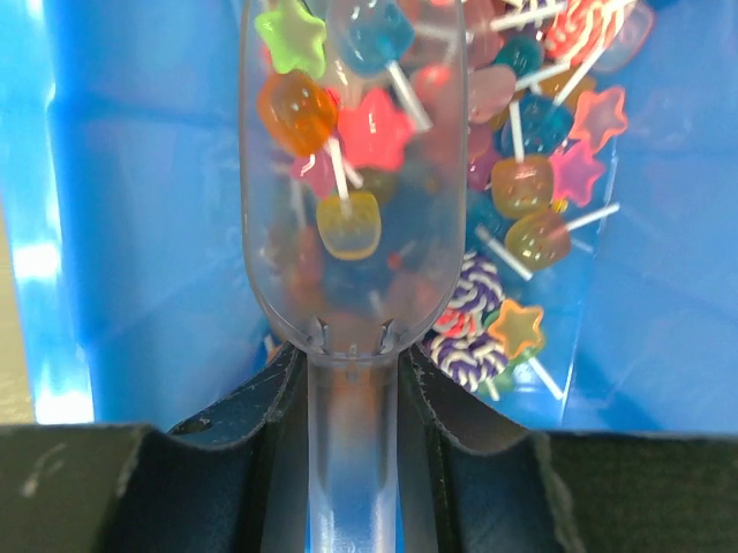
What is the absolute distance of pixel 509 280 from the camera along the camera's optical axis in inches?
7.07

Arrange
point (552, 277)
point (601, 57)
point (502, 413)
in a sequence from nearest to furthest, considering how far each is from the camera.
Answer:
point (502, 413) → point (601, 57) → point (552, 277)

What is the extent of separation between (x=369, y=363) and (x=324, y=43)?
88 millimetres

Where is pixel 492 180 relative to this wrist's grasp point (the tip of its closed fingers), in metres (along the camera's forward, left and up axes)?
(0.014, -0.049, 0.056)

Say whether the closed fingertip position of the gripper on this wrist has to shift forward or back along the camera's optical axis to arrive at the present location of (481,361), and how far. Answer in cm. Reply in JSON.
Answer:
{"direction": "forward", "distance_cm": 3.7}

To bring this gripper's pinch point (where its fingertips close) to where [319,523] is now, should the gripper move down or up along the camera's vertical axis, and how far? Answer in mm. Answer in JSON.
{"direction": "down", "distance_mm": 47}

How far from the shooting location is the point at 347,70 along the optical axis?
12.3cm

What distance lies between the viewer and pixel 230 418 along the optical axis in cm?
8.0

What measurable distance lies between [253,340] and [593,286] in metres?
0.136

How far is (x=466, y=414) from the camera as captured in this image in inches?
3.33

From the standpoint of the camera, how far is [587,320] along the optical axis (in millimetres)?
187

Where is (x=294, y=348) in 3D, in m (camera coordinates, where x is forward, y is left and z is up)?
(0.125, 0.020, -0.019)

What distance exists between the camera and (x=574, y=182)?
165 mm

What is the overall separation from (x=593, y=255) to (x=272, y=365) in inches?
5.35

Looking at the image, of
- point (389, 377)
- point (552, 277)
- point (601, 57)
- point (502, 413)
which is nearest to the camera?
point (502, 413)

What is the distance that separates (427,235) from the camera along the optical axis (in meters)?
0.128

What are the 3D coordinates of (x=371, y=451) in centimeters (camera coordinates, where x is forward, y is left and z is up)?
(12.2, -0.1, -4.6)

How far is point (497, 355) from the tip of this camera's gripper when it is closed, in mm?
68

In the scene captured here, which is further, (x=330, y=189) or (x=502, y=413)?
(x=330, y=189)

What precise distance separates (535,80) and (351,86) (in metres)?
0.067

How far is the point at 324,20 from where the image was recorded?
0.121m

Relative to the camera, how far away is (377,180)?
12.5 cm

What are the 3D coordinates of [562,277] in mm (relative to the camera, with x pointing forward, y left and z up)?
(182, -78, 1)

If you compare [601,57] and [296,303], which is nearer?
[296,303]

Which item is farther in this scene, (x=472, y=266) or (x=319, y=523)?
(x=472, y=266)

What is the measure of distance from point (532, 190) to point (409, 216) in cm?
6.2

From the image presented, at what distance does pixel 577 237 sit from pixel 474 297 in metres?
0.047
